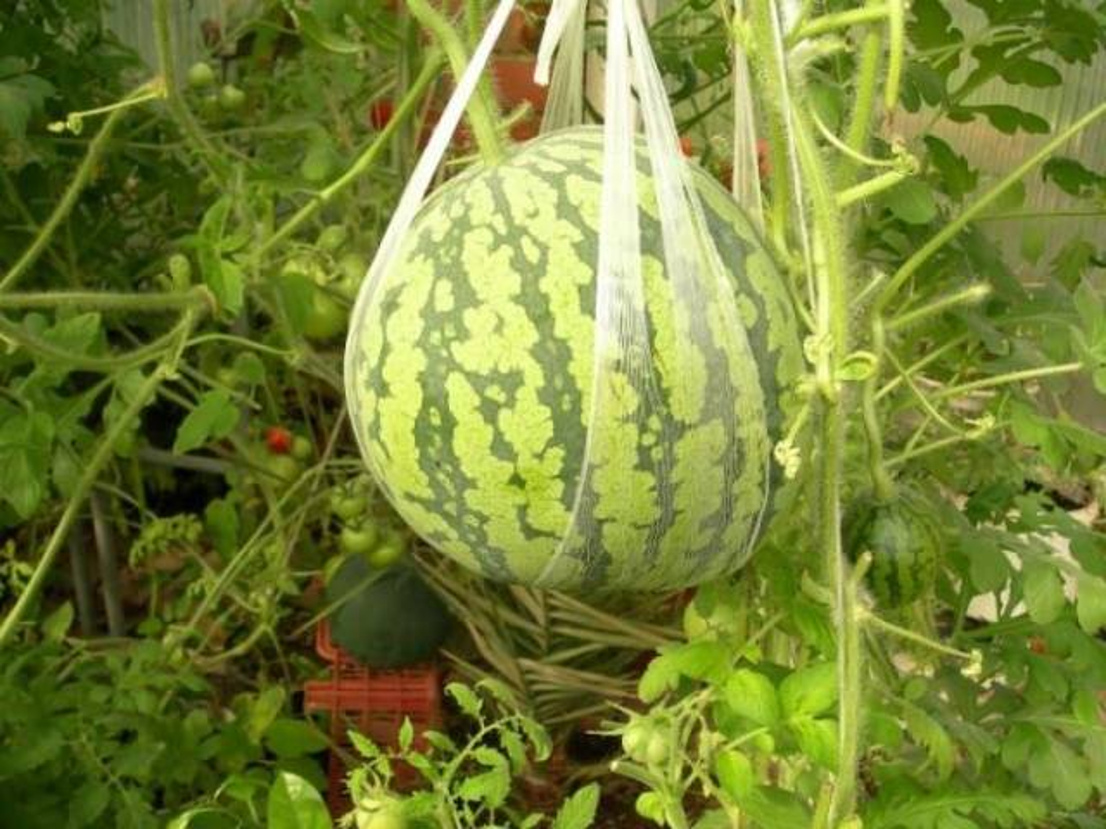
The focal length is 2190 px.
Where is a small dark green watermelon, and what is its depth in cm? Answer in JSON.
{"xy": [386, 613], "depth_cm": 308.3}
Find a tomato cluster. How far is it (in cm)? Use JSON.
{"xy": [365, 525], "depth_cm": 296.6}
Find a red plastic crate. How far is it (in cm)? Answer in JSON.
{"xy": [370, 708], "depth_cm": 324.1}
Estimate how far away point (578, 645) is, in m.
3.181
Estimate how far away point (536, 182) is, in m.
2.052
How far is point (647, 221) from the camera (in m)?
2.028
